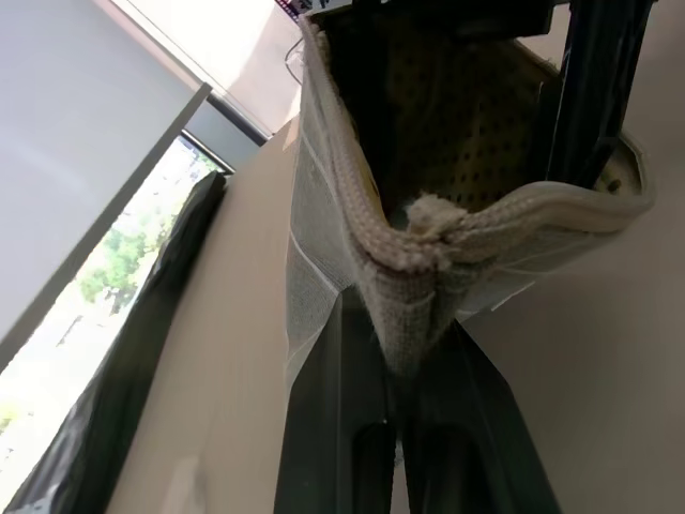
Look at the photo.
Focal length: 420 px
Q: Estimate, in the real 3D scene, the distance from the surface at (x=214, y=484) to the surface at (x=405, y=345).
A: 20.8 centimeters
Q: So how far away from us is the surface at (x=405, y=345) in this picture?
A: 6.3 centimeters
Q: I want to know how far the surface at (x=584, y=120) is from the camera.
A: 8.7 centimeters
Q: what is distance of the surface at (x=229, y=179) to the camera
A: 68.6 centimeters
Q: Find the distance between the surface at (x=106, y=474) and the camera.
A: 31.6 centimeters
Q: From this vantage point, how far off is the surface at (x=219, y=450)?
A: 23.8 centimeters
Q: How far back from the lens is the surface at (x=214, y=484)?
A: 22.3 centimeters
